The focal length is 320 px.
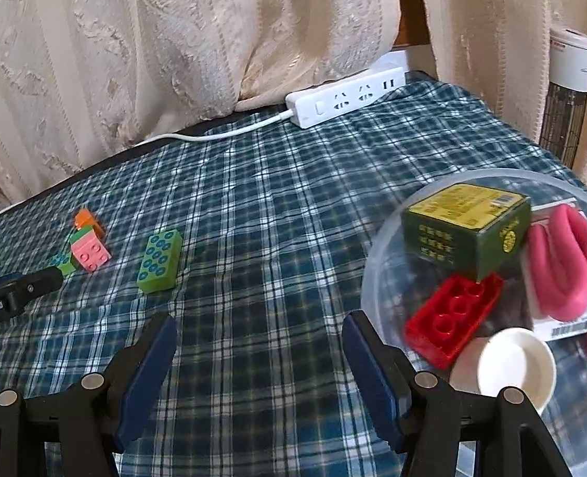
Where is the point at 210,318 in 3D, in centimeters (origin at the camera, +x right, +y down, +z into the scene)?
(-5.9, 5.7, 21.9)

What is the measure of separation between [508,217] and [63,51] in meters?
0.590

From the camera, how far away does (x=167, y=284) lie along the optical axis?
0.800 ft

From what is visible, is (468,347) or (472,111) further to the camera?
(472,111)

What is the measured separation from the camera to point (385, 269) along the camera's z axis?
18.5 centimetres

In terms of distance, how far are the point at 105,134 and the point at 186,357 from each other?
447 mm

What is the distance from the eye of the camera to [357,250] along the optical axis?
235 millimetres

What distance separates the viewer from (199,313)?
0.731 feet

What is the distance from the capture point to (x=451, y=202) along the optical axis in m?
0.185

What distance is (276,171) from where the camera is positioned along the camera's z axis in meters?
0.340

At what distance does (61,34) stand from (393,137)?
20.16 inches

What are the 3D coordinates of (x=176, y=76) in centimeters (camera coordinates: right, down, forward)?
(-15.9, -22.7, 38.6)

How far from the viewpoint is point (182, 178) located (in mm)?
378

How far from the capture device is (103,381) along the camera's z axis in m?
0.067

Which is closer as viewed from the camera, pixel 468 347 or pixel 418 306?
pixel 468 347

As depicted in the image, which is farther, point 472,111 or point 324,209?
point 472,111

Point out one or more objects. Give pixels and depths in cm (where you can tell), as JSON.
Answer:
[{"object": "white power strip", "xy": [346, 98], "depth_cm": 39.9}, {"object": "white appliance", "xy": [569, 75]}, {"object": "red brick", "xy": [455, 320], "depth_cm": 15.9}, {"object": "small white cup", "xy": [514, 369], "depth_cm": 12.3}, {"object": "white box", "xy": [582, 325]}, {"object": "dark green box", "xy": [468, 228], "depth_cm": 15.2}]

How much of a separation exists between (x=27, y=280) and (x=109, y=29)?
0.400 m
